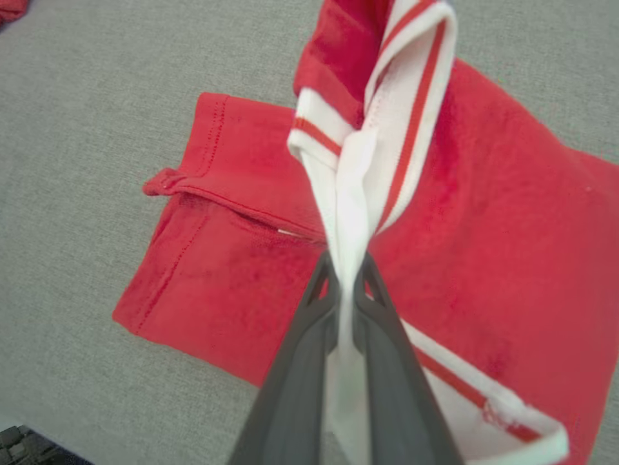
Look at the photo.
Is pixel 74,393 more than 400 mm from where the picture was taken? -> No.
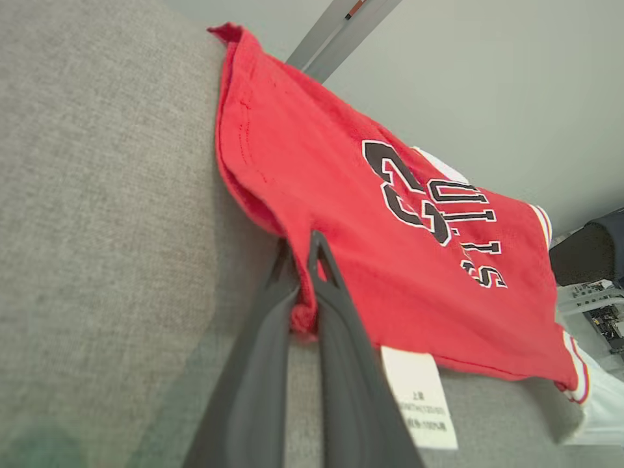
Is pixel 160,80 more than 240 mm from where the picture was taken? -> No.
